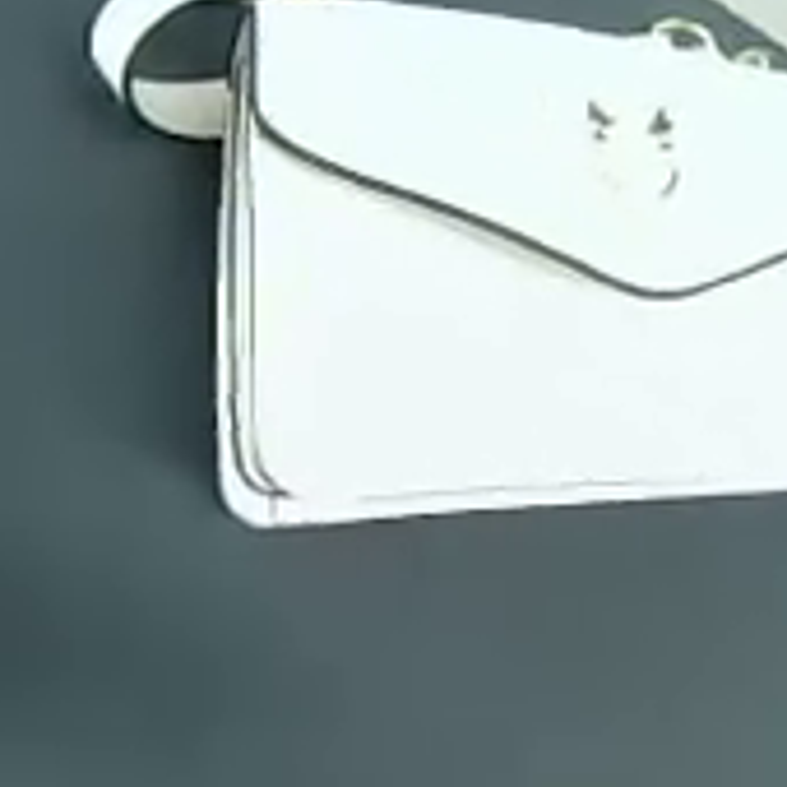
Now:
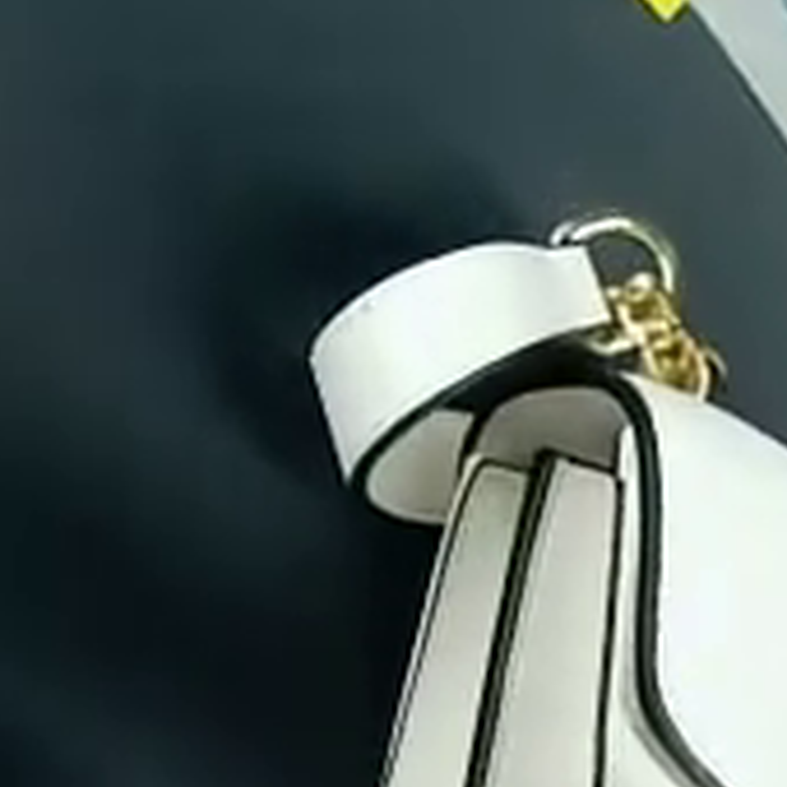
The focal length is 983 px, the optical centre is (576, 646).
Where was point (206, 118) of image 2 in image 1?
out of view
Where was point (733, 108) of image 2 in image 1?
out of view
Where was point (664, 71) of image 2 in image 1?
out of view
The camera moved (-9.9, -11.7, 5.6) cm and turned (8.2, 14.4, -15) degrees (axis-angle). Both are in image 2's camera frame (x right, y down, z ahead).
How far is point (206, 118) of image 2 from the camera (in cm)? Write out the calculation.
Same point in image 1: out of view, so can't triangulate
Depth by eye ≈ 14.7 cm
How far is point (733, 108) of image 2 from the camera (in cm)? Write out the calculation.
Same point in image 1: out of view, so can't triangulate
Depth by eye ≈ 23.0 cm
